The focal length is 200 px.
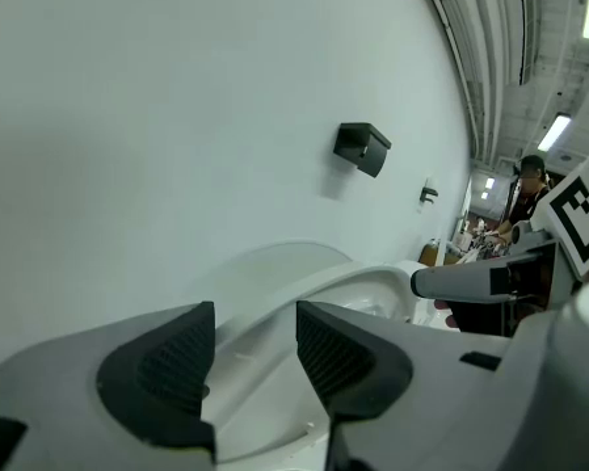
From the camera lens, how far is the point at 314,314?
0.089 meters

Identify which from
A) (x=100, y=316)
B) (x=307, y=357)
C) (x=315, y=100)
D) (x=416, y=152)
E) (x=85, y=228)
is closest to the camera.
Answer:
(x=307, y=357)

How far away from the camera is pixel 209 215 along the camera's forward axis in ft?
1.328

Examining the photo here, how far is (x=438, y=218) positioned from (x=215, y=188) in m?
2.518

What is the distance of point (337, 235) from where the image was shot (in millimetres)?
771

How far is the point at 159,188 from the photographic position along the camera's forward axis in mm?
311

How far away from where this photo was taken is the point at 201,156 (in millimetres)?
342

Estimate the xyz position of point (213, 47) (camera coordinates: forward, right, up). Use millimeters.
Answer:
(257, -140, 359)

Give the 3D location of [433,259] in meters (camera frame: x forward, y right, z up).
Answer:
(2.018, 1.498, -0.282)

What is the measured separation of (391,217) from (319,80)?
843 mm

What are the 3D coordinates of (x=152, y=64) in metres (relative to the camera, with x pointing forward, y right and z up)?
(0.207, -0.232, 0.291)

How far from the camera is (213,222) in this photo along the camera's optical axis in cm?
41.8

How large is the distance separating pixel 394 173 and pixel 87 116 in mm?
1115

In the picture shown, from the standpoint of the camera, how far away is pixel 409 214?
129.1 cm

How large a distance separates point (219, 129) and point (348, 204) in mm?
537

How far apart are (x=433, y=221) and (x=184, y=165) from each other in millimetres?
2325

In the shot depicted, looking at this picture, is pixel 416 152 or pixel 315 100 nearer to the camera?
pixel 315 100

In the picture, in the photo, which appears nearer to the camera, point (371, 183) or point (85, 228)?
point (85, 228)

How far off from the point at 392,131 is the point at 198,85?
32.47 inches

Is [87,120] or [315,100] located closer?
[87,120]

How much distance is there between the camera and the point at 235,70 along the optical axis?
30.6 centimetres

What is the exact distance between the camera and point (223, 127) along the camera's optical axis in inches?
13.62

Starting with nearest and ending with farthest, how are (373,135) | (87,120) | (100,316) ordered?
(87,120) < (100,316) < (373,135)
